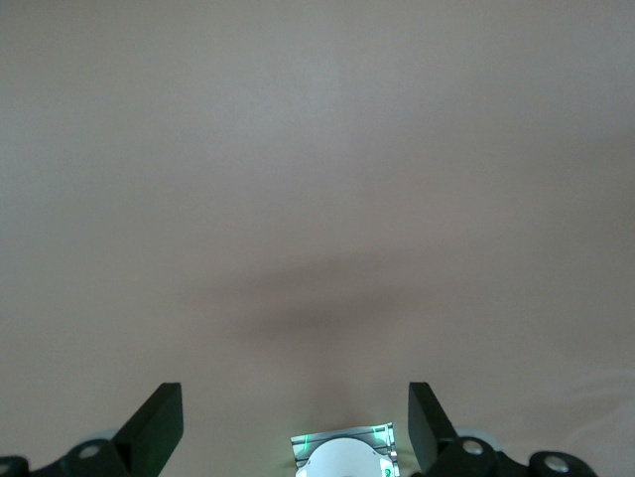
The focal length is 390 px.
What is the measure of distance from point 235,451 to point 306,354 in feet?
0.796

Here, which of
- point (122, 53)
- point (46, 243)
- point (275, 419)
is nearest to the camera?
point (122, 53)

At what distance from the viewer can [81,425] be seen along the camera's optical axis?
707mm

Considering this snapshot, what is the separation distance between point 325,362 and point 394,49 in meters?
0.531

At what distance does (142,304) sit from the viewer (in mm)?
662

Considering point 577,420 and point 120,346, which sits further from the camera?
point 577,420

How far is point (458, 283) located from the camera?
2.177 feet

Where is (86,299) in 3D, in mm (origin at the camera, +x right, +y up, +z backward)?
(-403, -98, -659)

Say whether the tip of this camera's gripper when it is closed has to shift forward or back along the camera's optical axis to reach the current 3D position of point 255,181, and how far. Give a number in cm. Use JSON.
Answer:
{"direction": "forward", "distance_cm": 45.8}

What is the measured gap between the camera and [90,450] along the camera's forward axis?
0.338 ft

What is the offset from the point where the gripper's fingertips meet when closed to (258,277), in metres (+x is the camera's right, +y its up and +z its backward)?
(-0.095, 0.003, -0.491)

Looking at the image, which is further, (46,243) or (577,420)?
(577,420)

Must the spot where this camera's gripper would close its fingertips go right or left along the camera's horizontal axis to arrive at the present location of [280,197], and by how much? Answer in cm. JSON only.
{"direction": "left", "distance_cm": 5.5}

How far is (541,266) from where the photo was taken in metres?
0.660

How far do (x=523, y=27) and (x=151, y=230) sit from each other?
668mm

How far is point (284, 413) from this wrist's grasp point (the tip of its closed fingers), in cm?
60.5

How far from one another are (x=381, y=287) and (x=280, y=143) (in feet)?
0.963

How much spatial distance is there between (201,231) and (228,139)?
6.12 inches

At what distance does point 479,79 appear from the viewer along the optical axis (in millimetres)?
596

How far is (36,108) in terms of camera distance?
0.594m

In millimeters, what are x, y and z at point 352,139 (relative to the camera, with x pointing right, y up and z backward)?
(51, 164, -612)

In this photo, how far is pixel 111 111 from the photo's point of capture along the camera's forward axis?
59.7cm

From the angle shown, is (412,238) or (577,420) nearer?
(412,238)

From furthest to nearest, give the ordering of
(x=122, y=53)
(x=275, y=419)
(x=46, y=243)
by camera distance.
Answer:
(x=275, y=419)
(x=46, y=243)
(x=122, y=53)

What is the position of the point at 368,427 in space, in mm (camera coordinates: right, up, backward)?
(90, -347, -719)

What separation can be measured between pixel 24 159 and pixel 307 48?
1.582 feet

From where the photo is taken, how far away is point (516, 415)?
71.9cm
